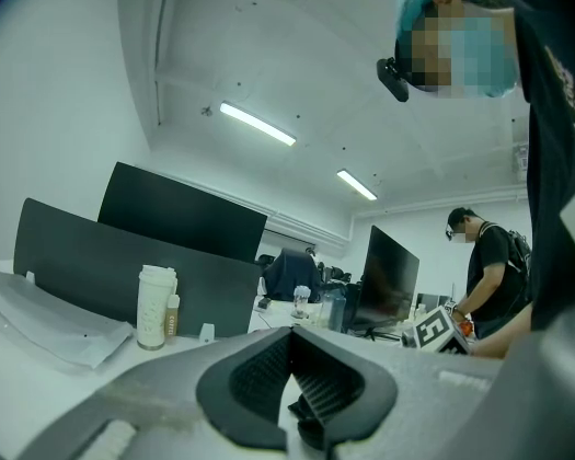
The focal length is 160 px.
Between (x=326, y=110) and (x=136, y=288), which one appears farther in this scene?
(x=326, y=110)

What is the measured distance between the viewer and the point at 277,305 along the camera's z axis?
39.98 inches

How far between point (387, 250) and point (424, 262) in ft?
10.58

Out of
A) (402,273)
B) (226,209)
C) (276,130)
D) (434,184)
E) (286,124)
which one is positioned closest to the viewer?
(226,209)

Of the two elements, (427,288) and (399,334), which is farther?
(427,288)

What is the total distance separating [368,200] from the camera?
4152mm

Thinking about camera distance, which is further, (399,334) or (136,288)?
(399,334)

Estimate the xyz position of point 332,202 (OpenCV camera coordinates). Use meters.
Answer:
(1.173, -0.737, 4.234)

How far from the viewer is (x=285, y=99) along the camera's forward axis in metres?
2.15

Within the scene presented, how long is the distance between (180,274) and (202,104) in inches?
128.37

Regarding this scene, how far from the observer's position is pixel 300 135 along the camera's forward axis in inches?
110.13

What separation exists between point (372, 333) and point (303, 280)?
0.73m

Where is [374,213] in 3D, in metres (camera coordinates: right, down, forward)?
(2.172, -0.445, 3.899)

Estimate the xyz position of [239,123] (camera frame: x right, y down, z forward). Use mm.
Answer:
(-868, -1968, 2695)

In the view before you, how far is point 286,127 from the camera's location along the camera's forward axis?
2683 millimetres

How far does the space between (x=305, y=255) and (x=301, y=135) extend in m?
2.39

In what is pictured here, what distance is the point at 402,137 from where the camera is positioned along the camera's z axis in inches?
87.70

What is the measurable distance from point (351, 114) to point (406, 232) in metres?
2.67

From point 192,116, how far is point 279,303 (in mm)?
3562

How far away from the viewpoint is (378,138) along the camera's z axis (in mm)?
2425

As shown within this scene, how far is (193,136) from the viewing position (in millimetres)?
2816

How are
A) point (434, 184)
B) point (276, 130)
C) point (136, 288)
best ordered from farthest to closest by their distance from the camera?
point (434, 184) > point (276, 130) > point (136, 288)

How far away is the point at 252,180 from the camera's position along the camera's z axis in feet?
10.82
